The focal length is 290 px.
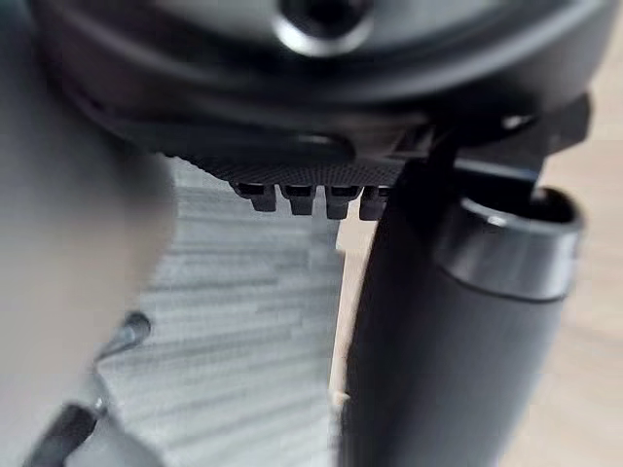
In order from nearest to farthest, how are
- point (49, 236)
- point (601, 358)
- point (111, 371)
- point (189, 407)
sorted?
point (49, 236), point (601, 358), point (111, 371), point (189, 407)

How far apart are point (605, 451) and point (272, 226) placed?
639mm

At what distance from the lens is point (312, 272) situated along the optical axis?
757 mm

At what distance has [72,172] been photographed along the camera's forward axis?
0.076 metres

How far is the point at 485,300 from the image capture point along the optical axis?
0.138 feet

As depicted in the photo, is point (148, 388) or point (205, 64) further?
point (148, 388)

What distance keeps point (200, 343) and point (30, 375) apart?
1.951 feet

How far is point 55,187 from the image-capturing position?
73mm

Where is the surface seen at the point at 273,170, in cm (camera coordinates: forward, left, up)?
(7.7, 1.3, 2.1)

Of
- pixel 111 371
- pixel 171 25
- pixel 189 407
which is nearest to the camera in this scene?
pixel 171 25

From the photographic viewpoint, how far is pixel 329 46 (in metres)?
0.038

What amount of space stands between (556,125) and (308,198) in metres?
0.095

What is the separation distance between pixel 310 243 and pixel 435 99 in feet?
2.282

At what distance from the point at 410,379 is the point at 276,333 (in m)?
0.722

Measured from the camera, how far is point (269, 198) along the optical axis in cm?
13.4

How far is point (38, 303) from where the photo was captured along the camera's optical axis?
0.256 feet

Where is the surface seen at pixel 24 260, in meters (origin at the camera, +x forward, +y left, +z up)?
(0.071, 0.074, -0.003)

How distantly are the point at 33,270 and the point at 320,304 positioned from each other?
0.738m

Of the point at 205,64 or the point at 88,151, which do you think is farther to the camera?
the point at 88,151

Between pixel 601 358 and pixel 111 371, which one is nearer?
pixel 601 358

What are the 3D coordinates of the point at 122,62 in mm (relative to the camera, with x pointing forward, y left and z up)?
(40, 28, 26)

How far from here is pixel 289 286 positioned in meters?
0.726

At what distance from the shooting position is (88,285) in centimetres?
9.2
